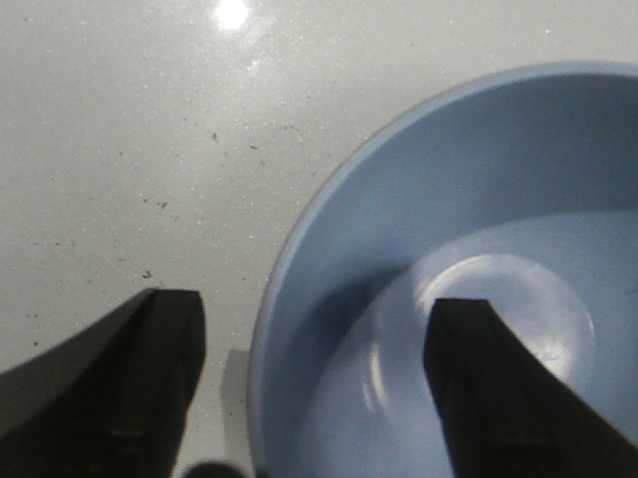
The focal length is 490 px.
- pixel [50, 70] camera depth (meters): 0.166
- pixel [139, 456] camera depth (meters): 0.072
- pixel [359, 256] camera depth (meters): 0.135
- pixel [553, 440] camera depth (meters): 0.071
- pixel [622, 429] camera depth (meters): 0.144
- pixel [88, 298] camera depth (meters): 0.159
